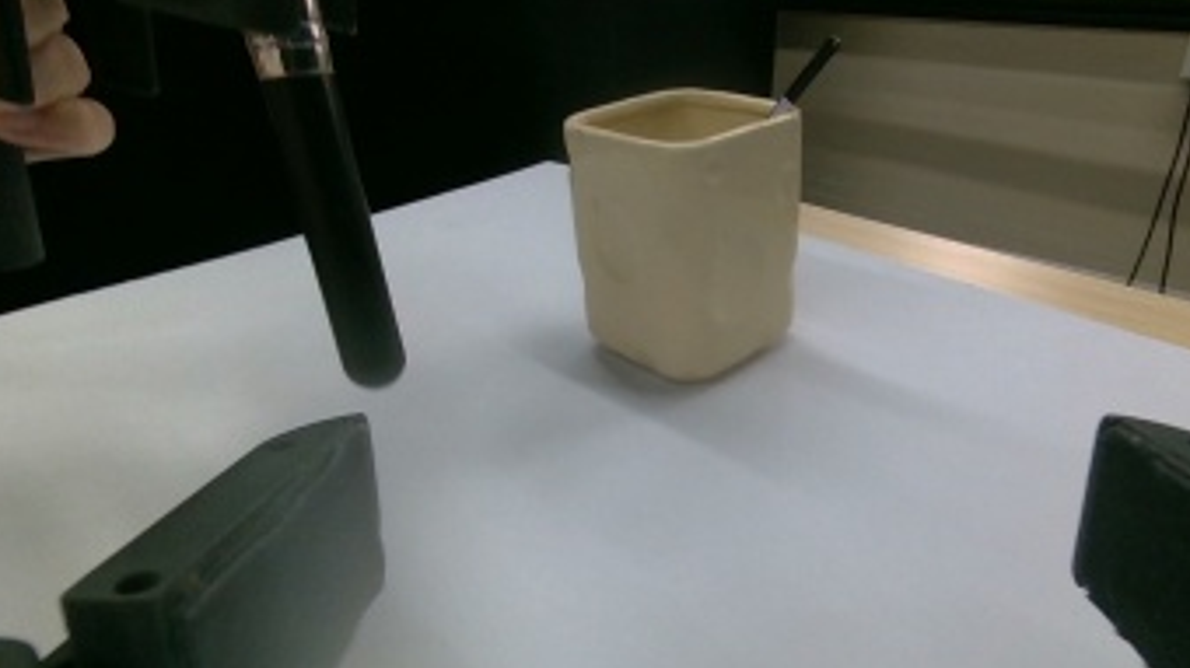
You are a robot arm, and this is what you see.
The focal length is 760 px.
### how long the cup in real life
Report lengths in cm. Number only.
13.9

### Quick check: width of the cup (cm)? Number only.
9.4

### Report the point-to-point distance between the brush handle at (337, 239) and the cup at (684, 239). Report lengths in cm. Number only.
14.8

### Distance of the brush handle from the lens (cm)? Number only.
17.9

